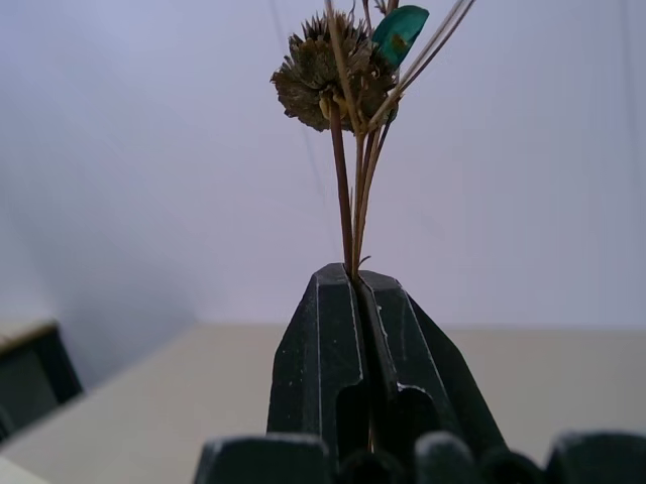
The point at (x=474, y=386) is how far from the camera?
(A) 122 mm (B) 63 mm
(B) 63 mm
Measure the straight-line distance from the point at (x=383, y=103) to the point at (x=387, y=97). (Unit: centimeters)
0.4 cm.
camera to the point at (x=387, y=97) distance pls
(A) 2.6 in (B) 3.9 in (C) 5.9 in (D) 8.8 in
(B) 3.9 in
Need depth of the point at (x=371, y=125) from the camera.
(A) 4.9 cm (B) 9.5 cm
(B) 9.5 cm
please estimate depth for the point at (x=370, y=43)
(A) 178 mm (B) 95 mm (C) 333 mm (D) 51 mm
(B) 95 mm
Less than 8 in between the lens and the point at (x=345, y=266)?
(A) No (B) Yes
(B) Yes
